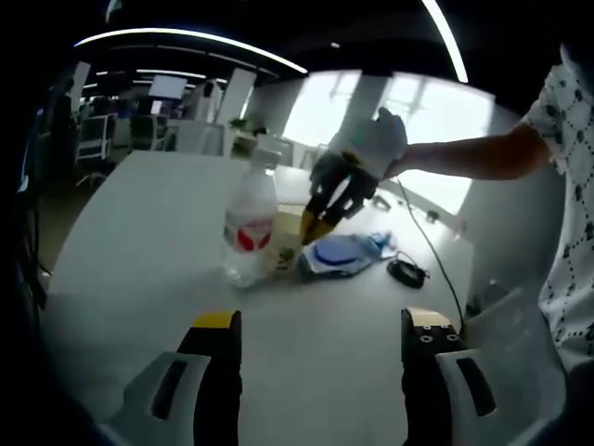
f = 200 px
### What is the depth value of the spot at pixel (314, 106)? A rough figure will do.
138 in

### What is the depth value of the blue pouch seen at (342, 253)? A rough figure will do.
16 in

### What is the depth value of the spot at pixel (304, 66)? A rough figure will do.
136 in

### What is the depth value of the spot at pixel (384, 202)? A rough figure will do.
45 in

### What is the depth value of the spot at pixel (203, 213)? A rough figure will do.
15 in

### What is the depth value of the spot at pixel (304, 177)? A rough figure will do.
42 in

